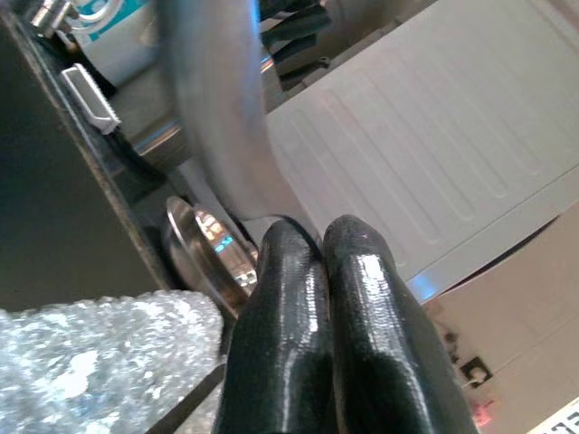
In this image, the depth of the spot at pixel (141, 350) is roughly 0.183 metres.
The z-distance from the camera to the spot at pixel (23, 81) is 0.386 metres.
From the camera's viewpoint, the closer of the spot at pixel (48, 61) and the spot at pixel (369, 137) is the spot at pixel (48, 61).
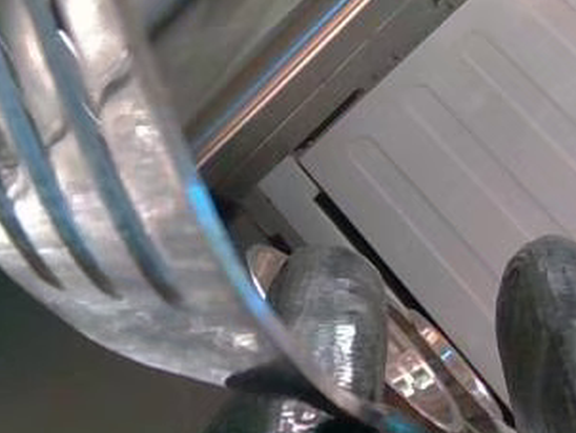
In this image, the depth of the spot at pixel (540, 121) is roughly 0.748 metres.
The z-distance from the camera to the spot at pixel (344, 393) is 0.067 metres.
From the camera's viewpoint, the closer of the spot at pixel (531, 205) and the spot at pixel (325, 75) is the spot at pixel (325, 75).
